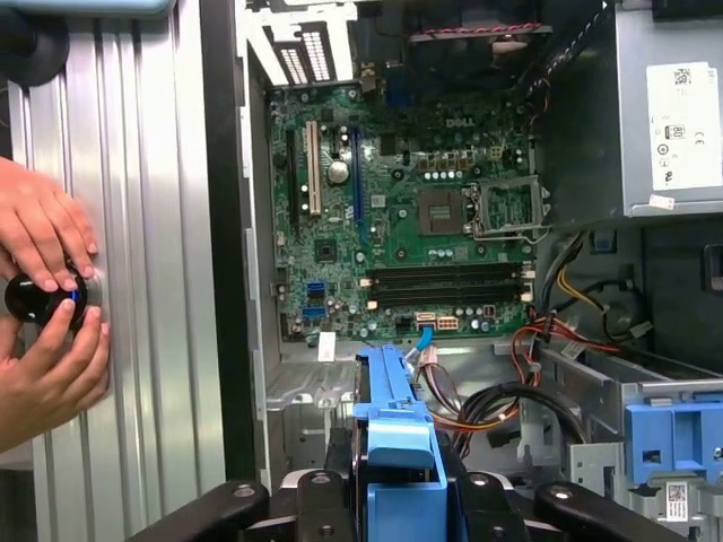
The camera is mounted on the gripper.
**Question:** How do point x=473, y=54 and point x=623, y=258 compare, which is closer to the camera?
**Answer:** Point x=473, y=54.

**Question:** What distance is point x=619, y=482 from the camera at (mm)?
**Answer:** 278 mm.

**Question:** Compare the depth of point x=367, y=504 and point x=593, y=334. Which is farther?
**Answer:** Point x=593, y=334.

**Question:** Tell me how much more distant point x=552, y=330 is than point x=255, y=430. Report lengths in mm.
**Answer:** 105 mm.

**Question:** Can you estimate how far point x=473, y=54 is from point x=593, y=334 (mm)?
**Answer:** 281 mm.

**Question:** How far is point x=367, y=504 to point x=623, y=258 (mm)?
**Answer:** 407 mm.

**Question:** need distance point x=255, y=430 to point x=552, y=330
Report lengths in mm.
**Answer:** 259 mm.

